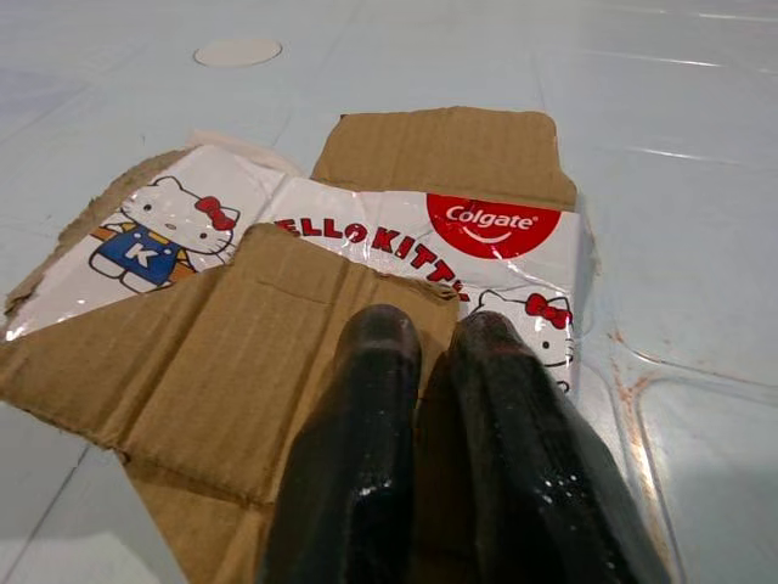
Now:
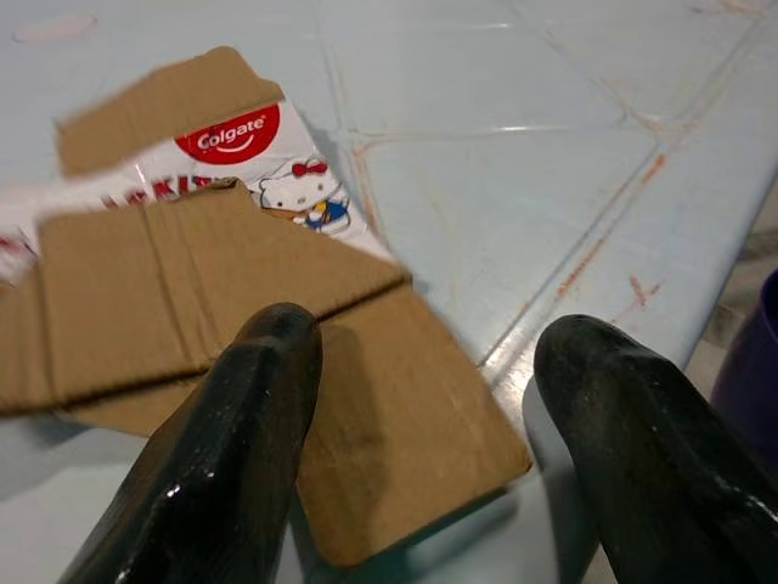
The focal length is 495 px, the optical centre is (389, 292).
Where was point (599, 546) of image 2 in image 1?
out of view
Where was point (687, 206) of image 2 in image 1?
out of view
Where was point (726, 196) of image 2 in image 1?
out of view
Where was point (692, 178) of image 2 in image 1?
out of view
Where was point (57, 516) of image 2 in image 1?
out of view
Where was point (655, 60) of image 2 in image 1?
out of view
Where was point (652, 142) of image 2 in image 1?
out of view
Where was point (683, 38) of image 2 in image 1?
out of view
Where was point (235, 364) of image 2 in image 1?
on the gripper
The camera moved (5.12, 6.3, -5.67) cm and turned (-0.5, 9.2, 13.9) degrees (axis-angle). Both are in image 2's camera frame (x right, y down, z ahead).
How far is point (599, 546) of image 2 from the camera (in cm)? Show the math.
In image 1: out of view, so can't triangulate
Estimated depth ≈ 8.4 cm
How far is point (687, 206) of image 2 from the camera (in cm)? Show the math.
In image 1: out of view, so can't triangulate
Estimated depth ≈ 14.2 cm
